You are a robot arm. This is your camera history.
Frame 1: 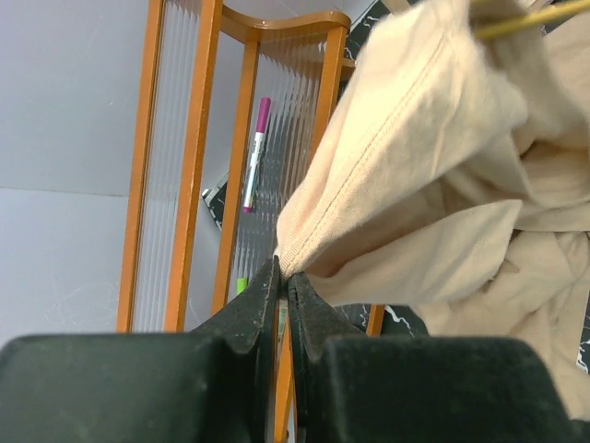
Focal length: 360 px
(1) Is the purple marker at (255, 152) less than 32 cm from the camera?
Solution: No.
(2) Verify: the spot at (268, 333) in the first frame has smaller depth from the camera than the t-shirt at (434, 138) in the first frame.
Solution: Yes.
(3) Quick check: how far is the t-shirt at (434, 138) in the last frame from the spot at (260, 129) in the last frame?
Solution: 31.8 cm.
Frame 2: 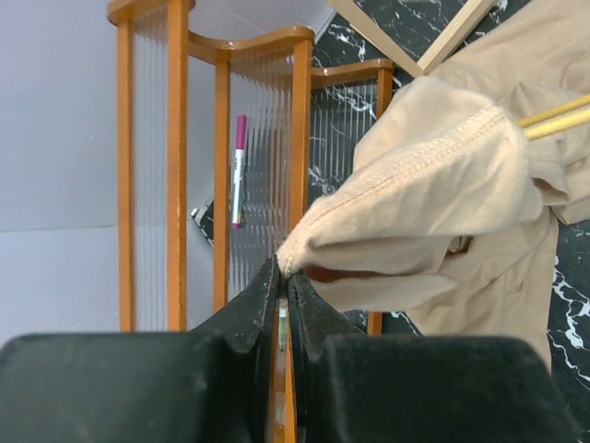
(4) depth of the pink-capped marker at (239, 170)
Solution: 45.1 cm.
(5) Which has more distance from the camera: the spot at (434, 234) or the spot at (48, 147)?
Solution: The spot at (48, 147).
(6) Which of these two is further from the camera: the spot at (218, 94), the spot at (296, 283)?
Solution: The spot at (218, 94).
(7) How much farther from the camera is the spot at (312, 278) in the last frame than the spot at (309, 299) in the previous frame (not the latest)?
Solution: 5.0 cm.
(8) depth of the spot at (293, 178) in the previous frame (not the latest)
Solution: 42.4 cm.
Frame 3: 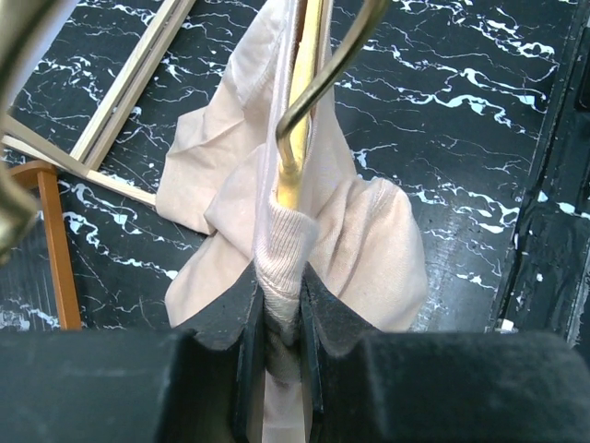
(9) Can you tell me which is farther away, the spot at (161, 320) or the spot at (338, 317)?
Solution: The spot at (161, 320).
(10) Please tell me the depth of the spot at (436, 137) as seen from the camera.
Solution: 44.8 cm.
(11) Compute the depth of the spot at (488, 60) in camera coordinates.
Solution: 47.1 cm.
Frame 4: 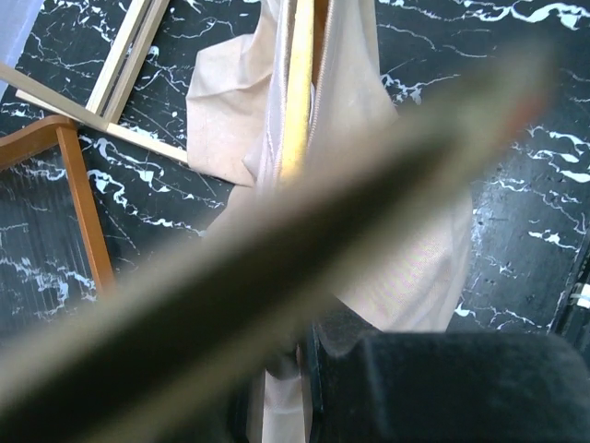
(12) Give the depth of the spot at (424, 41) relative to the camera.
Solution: 38.1 cm.
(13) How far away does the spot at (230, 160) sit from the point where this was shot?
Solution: 39.5 cm.
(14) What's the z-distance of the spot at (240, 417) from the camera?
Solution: 6.7 cm.
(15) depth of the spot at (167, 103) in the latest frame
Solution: 43.3 cm.
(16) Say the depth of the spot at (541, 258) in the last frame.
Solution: 33.8 cm.
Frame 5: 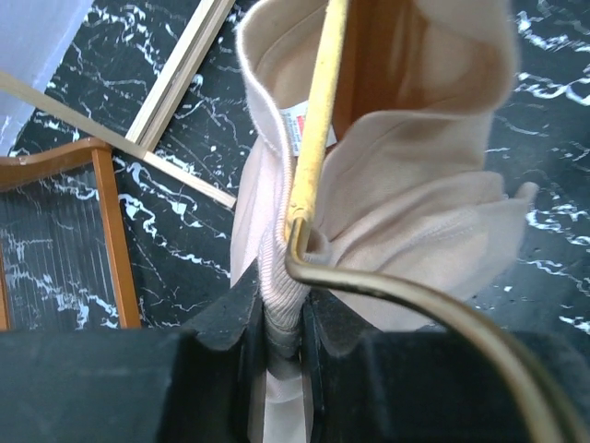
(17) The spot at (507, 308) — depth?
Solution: 35.2 cm.
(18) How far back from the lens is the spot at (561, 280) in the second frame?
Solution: 39.4 cm.
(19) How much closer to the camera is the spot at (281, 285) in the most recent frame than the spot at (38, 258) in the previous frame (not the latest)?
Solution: 34.4 cm.
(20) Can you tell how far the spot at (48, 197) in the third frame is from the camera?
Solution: 44.9 cm.
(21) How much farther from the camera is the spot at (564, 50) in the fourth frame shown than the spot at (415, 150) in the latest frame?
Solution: 15.9 cm.
